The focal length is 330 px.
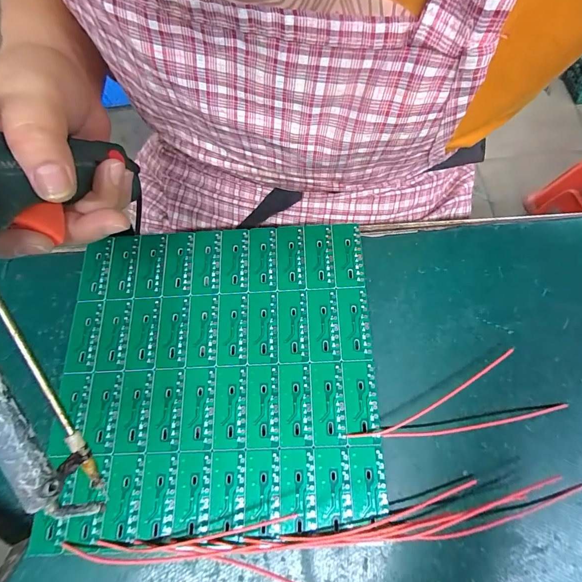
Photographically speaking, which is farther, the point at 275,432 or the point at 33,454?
the point at 275,432

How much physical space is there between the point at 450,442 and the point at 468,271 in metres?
0.111

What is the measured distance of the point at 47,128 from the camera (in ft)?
0.491

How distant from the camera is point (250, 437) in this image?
20.0cm

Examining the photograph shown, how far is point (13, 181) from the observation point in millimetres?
147

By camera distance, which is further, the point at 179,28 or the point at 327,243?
the point at 327,243

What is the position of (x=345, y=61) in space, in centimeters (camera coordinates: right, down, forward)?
(2.8, -11.5, 15.8)

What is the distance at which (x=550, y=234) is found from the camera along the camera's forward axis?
8.98 inches

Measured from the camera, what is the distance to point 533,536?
7.21 inches

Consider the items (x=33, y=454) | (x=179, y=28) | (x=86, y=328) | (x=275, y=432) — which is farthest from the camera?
(x=86, y=328)

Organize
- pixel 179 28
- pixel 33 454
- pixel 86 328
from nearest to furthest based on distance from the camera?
pixel 33 454, pixel 179 28, pixel 86 328

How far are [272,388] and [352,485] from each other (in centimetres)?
6.9

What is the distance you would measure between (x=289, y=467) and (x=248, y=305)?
0.099 metres

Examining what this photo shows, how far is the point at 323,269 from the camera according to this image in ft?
0.741

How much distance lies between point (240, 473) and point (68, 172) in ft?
0.600

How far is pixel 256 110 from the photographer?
18.7cm

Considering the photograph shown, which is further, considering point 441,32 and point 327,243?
point 327,243

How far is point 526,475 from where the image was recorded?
0.190 meters

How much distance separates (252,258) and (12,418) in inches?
5.79

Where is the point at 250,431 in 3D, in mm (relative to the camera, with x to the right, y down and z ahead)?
(-24, 83, 201)

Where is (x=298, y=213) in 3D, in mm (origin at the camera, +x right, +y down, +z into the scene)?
(8, -72, 300)

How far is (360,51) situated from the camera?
0.504 ft

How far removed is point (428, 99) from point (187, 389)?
212 mm
